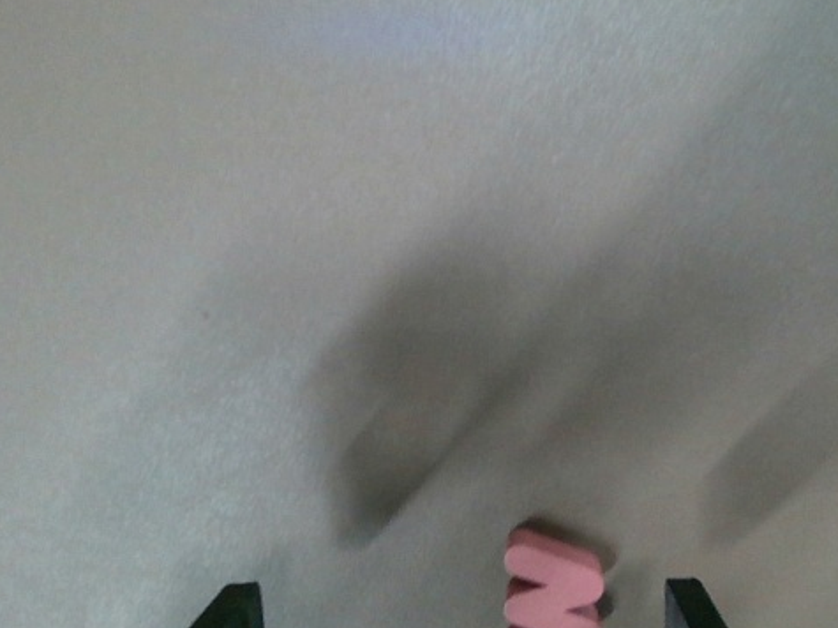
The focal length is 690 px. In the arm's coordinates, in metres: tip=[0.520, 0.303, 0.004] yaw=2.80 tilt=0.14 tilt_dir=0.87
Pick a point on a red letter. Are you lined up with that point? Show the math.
Red letter: at (553, 597)
Going straight down, the gripper lands at: (468, 570)
Offset right in the picture ≈ 0.021 m
Offset up in the picture ≈ -0.002 m
Picture right, in the arm's axes = (cos(yaw), sin(yaw)) = (cos(2.80), sin(2.80)) = (-0.942, 0.335)
Picture up, in the arm's axes = (-sin(yaw), cos(yaw)) = (-0.335, -0.942)
Move = offset right * picture right + offset up * picture up = 0.021 * (-0.942, 0.335) + (-0.002) * (-0.335, -0.942) = (-0.019, 0.009) m
Target = tip + move = (0.520, 0.303) + (-0.019, 0.009) = (0.501, 0.312) m
Distance to move = sqrt((-0.019)^2 + 0.009^2) = 0.021 m
Lined up (within 0.02 m)? 0.021 >= 0.02, so no
